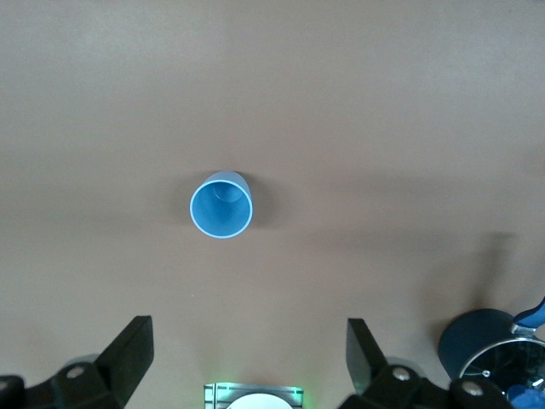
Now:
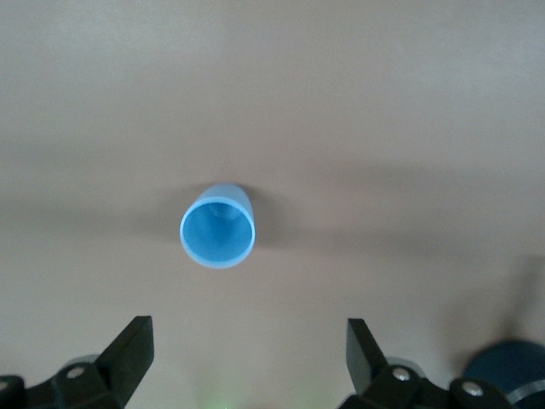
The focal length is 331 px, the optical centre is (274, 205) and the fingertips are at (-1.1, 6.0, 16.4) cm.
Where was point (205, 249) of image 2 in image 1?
[210, 223]
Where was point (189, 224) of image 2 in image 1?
[197, 201]
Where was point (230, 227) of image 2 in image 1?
[231, 208]
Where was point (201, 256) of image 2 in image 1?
[206, 229]
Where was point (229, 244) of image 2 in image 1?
[230, 222]
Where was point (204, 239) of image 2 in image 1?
[209, 215]
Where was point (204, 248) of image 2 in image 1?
[209, 223]
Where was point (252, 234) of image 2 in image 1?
[250, 210]
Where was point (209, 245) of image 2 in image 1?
[213, 221]
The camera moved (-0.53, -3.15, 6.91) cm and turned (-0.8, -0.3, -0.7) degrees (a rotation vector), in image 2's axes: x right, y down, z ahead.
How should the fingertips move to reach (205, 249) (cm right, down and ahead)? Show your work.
Same point in image 1: (210, 223)
Lens distortion: small
Without the rotation = (210, 223) rotated by (0.8, 0.3, 0.7) degrees = (212, 218)
Shift in y = 218 − 249 = -31 px
Pixels from centre = 218 − 205 = 13 px
Depth = (focal length × move down − pixels from centre × move ahead) / shift = (331 × (-3.15) − 13 × 6.91) / (-31) = (-1042.65 − 89.83) / (-31) = -1132.48 / (-31) = 36.5 cm
Right of the camera = (x − centre x) × depth / focal length = (205 − 274) × 36.5 / 331 = -7.6 cm
Down from the camera = (y − centre y) × depth / focal length = (249 − 205) × 36.5 / 331 = 4.9 cm
Offset = (right, down, depth) − fingertips = (-7.6, 4.9, 36.5) − (-1.1, 6.0, 16.4) = (-6.5, -1.1, 20.1) cm
Is that point where the fingertips would close? no
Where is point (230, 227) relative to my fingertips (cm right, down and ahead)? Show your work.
Same point in image 1: (231, 208)
Lens distortion: small
Without the rotation = (231, 208) rotated by (0.8, 0.3, 0.7) degrees = (233, 203)
Shift in y = 203 − 227 = -24 px
Pixels from centre = 203 − 205 = -2 px
Depth = (focal length × move down − pixels from centre × move ahead) / shift = (331 × (-3.15) − (-2) × 6.91) / (-24) = (-1042.65 − (-13.82)) / (-24) = -1028.83 / (-24) = 42.9 cm
Right of the camera = (x − centre x) × depth / focal length = (230 − 274) × 42.9 / 331 = -5.7 cm
Down from the camera = (y − centre y) × depth / focal length = (227 − 205) × 42.9 / 331 = 2.9 cm
Offset = (right, down, depth) − fingertips = (-5.7, 2.9, 42.9) − (-1.1, 6.0, 16.4) = (-4.6, -3.1, 26.5) cm
Is that point where the fingertips would close? no
